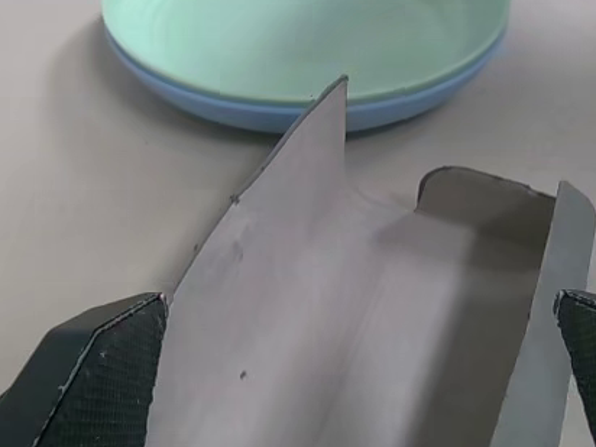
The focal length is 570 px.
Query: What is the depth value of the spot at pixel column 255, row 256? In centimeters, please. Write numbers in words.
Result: sixteen centimetres
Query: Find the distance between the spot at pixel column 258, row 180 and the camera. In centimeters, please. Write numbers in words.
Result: fifteen centimetres
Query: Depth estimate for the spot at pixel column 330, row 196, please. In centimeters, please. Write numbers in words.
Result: twenty-one centimetres
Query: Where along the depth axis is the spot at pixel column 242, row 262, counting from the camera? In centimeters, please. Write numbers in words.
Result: sixteen centimetres
